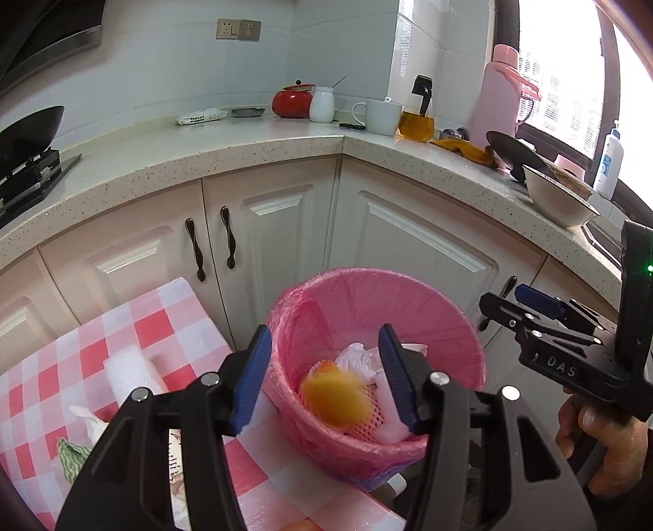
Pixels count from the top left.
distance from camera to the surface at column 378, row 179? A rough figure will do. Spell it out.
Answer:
forty-six centimetres
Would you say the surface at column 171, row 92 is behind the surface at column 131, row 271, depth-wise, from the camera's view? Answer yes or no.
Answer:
yes
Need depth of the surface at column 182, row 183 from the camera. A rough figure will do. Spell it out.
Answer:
thirty-one centimetres
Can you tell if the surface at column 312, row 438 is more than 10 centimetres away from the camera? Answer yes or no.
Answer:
yes
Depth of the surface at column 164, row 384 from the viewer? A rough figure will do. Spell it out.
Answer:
twenty-two centimetres
